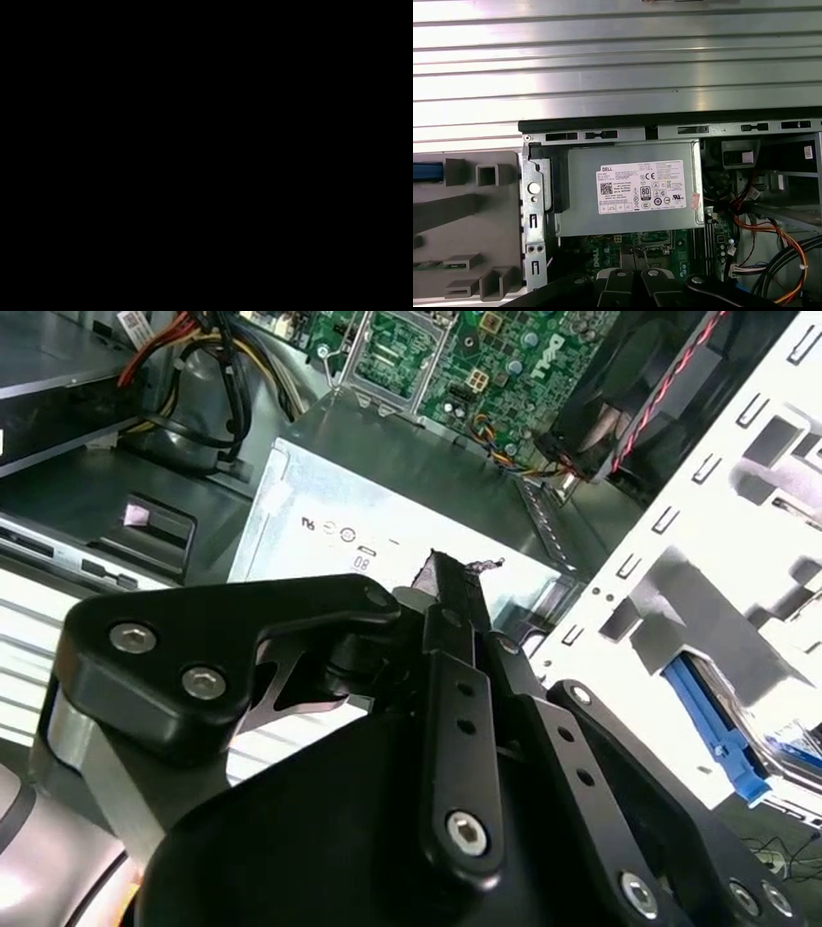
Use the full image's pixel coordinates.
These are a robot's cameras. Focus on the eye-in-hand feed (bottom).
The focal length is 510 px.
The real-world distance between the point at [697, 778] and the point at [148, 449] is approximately 573 millimetres.
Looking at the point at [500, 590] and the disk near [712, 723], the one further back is the disk near [712, 723].
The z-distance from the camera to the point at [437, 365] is 304 millimetres.
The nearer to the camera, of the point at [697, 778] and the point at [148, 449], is the point at [148, 449].
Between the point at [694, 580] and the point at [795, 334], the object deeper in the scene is the point at [694, 580].
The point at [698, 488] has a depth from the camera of 184 millimetres.
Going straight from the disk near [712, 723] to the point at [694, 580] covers 107 millimetres.
